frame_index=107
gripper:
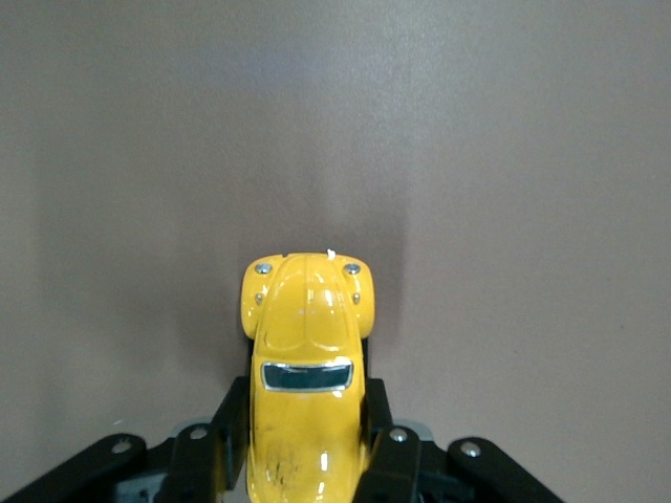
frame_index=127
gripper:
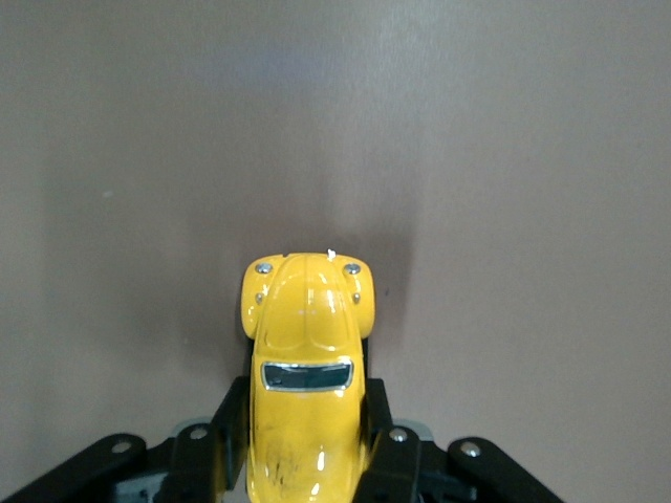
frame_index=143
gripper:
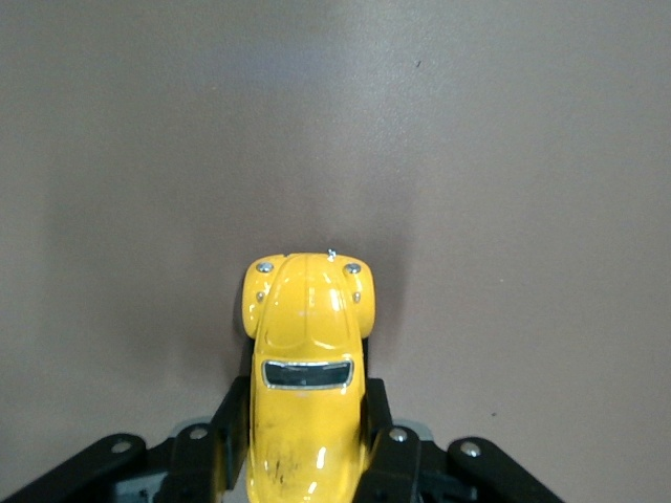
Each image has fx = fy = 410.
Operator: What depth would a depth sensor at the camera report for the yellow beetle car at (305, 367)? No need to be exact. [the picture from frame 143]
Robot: 12 cm
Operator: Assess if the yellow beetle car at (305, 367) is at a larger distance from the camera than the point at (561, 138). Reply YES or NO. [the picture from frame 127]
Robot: NO
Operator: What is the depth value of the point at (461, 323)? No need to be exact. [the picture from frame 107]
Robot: 16 cm
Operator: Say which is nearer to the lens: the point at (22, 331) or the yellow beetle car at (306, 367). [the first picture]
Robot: The yellow beetle car at (306, 367)
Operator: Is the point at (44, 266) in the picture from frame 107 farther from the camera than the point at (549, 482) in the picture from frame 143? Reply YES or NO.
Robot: NO
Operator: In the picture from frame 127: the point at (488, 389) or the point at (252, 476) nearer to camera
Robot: The point at (252, 476)
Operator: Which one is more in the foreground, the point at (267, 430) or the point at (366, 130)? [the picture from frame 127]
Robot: The point at (267, 430)
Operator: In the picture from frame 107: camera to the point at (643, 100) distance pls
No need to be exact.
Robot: 16 cm
